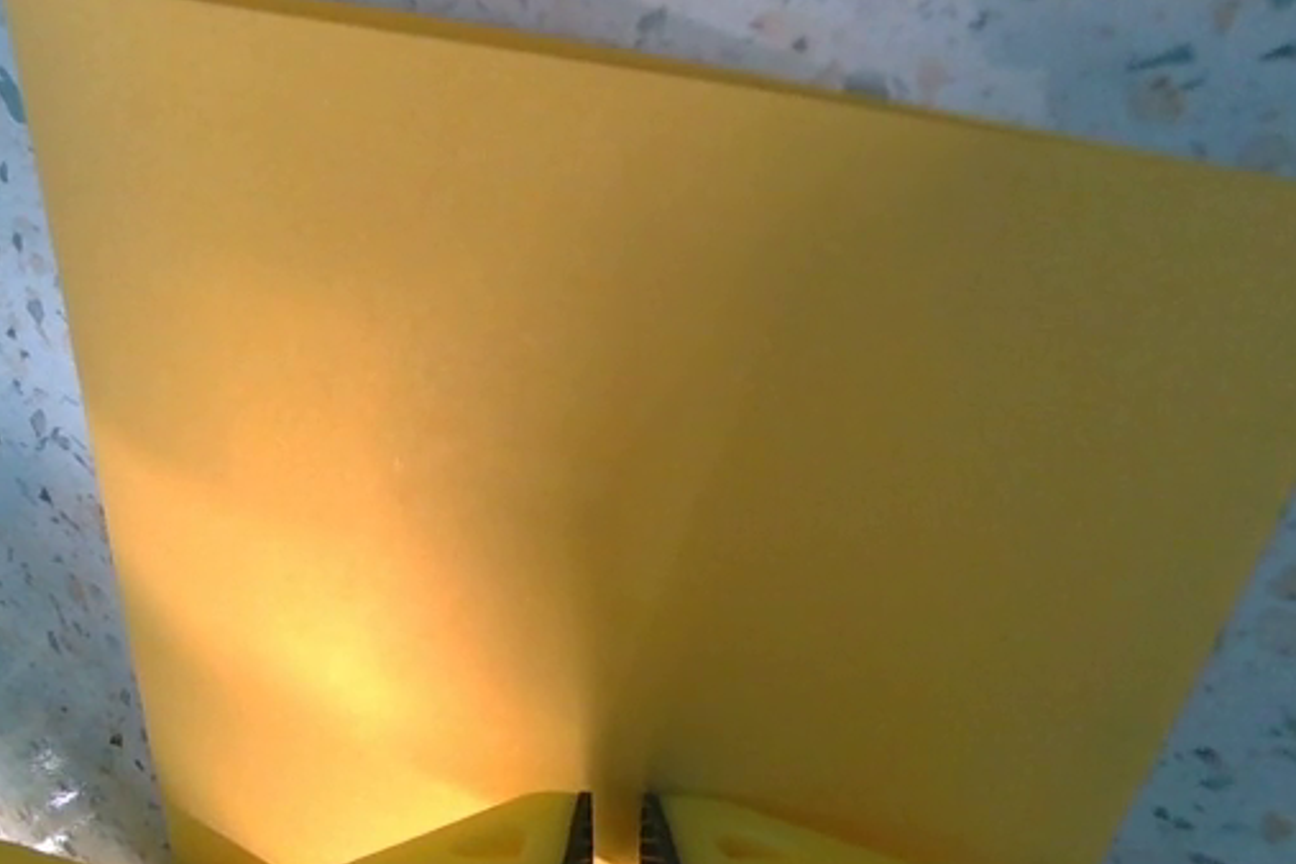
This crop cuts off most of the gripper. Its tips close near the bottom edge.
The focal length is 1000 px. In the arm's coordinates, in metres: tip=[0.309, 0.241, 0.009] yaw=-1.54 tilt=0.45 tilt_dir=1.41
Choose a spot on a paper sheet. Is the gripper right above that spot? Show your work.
Paper sheet: at (678, 407)
Going straight down, the gripper lands at: (619, 839)
Error right in the image ≈ 0.006 m
Error up in the image ≈ 0.044 m
Image right, in the arm's axes = (cos(yaw), sin(yaw)) = (cos(-1.54), sin(-1.54)) = (0.031, -1.000)
Image up, in the arm's axes = (-sin(yaw), cos(yaw)) = (1.000, 0.031)
Move = error right * image right + error up * image up = 0.006 * (0.031, -1.000) + 0.044 * (1.000, 0.031) = (0.044, -0.005) m
Goal = tip + move = (0.309, 0.241) + (0.044, -0.005) = (0.353, 0.236) m
Distance to move = sqrt(0.044^2 + (-0.005)^2) = 0.044 m
Lined up (within 0.02 m)? 0.044 >= 0.02, so no
